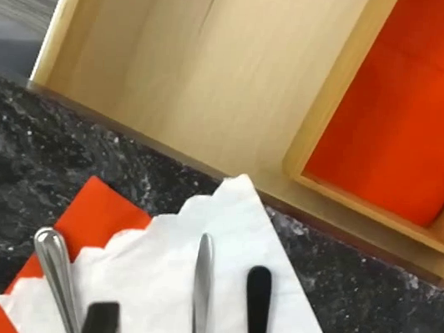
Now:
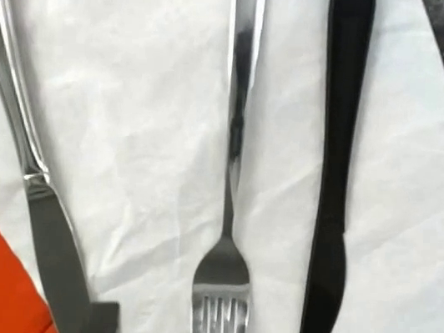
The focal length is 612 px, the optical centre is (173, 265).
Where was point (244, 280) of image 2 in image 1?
out of view
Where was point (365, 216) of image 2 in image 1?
out of view
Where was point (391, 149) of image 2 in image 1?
out of view
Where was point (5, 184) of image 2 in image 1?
out of view
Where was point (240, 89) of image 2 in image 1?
[199, 322]
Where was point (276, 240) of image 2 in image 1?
out of view
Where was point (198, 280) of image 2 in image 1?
out of view
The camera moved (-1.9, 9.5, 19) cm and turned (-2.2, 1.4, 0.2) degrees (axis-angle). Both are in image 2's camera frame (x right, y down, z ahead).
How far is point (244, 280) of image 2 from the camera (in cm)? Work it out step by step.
Same point in image 1: out of view, so can't triangulate
Estimated depth ~ 27.6 cm
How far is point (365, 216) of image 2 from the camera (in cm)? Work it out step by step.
Same point in image 1: out of view, so can't triangulate
Estimated depth ~ 26.5 cm
